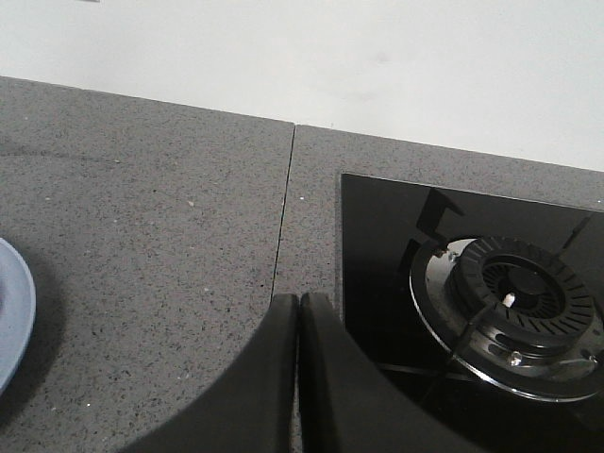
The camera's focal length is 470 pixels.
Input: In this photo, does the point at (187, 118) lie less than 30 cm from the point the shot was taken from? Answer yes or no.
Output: no
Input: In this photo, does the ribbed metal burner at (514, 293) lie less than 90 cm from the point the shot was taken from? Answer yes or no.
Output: yes
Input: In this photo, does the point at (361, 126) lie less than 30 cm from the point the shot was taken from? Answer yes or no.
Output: no
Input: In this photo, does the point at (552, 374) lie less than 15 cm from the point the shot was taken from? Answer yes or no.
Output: no
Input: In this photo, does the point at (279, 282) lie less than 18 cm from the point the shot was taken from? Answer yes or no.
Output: no
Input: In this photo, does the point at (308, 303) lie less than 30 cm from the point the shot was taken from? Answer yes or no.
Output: yes
